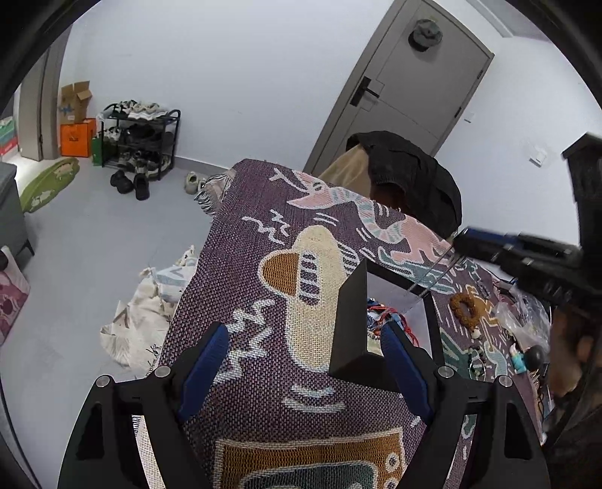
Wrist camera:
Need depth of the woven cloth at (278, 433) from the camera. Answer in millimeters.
146
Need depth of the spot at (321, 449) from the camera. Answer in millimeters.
145
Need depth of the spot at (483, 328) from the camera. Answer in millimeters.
373
